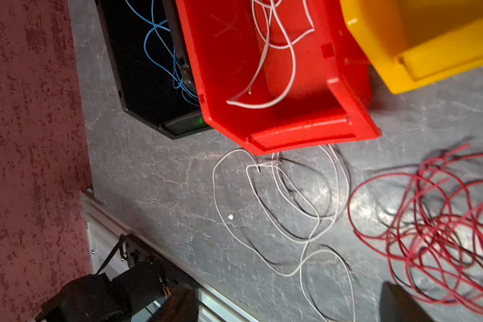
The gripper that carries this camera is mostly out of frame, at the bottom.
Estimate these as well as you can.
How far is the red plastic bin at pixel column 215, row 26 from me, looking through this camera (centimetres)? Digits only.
23.5
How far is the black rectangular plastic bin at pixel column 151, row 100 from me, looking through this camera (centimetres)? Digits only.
31.7
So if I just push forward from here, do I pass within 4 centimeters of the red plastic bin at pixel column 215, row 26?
Nope
